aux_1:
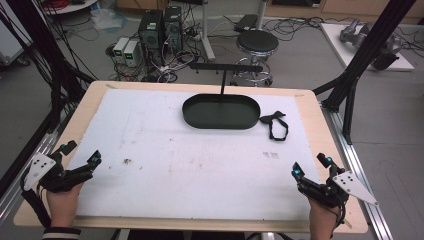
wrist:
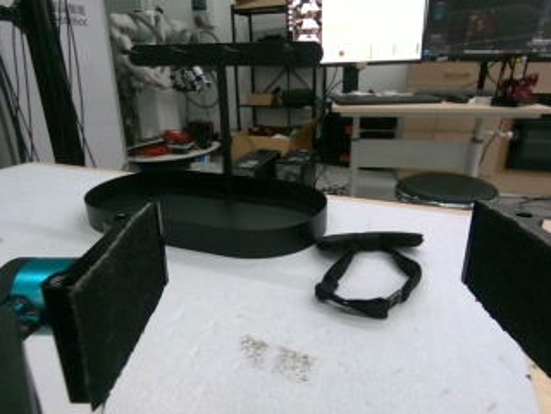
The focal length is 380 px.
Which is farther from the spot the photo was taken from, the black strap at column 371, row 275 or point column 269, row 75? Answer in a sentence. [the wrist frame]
Point column 269, row 75 sits farther back.
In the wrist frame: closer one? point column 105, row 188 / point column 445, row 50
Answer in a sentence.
Pretty sure it's point column 105, row 188.
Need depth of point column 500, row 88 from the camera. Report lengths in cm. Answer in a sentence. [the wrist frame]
The depth is 145.3 centimetres.
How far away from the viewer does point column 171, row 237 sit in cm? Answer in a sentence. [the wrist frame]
It's roughly 37.6 centimetres from the lens.
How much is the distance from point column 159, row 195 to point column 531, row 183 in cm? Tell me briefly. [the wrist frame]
Around 253.5 centimetres, point to point.
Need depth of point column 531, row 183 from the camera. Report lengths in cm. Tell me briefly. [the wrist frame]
Maybe 233.6 centimetres.
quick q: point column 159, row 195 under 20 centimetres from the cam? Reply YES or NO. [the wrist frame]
NO.
